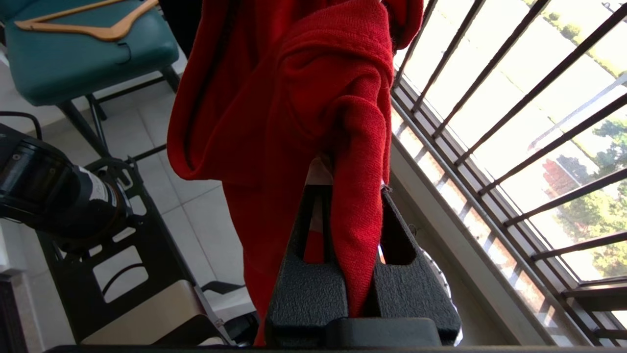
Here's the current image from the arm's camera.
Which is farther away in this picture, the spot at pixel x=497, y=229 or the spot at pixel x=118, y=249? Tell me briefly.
The spot at pixel x=497, y=229.
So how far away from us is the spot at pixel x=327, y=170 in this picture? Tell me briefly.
Somewhere near 4 inches.
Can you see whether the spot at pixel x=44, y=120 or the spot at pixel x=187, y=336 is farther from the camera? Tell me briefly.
The spot at pixel x=44, y=120 is the farther one.
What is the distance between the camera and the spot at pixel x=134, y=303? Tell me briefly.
Somewhere near 16 inches.
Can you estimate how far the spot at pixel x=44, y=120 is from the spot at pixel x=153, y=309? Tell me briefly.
approx 54 inches
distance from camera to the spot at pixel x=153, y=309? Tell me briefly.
16 inches or so.
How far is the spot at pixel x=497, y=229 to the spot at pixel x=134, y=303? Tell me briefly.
Around 40 inches.
